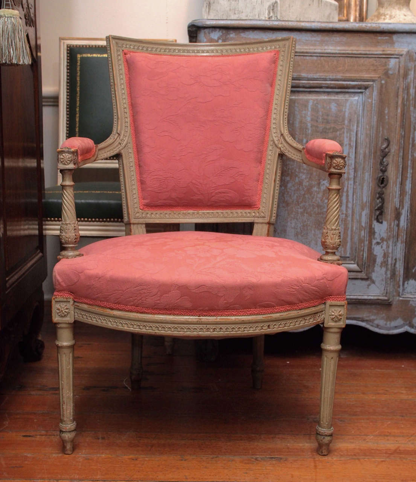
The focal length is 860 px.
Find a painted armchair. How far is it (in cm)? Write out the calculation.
Location: (200, 177)
Endpoints: (197, 337), (203, 44)
Size in the image = √((203 − 197)² + (337 − 44)²) = 293 px
Real size ≈ 62.6 cm
Distance = focal length × real size / size in the image = 860 × 62.6 / 293 = 183.7 cm
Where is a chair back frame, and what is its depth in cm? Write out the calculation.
Location: (125, 141)
Endpoints: (99, 148), (286, 118)
Size in the image = √((286 − 99)² + (148 − 118)²) = 189 px
Real size ≈ 43.3 cm
Distance = focal length × real size / size in the image = 860 × 43.3 / 189 = 197.0 cm
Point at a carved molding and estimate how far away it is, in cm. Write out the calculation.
Location: (198, 325)
Endpoints: (75, 316), (321, 321)
Size in the image = √((321 − 75)² + (321 − 316)²) = 246 px
Real size ≈ 46.8 cm
Distance = focal length × real size / size in the image = 860 × 46.8 / 246 = 163.6 cm
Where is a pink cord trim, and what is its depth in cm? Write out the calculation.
Location: (198, 313)
Endpoints: (53, 296), (343, 301)
Size in the image = √((343 − 53)² + (301 − 296)²) = 290 px
Real size ≈ 54.8 cm
Distance = focal length × real size / size in the image = 860 × 54.8 / 290 = 162.5 cm
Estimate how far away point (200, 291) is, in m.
1.60
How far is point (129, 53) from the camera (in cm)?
197.3
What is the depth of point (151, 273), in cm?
161.5
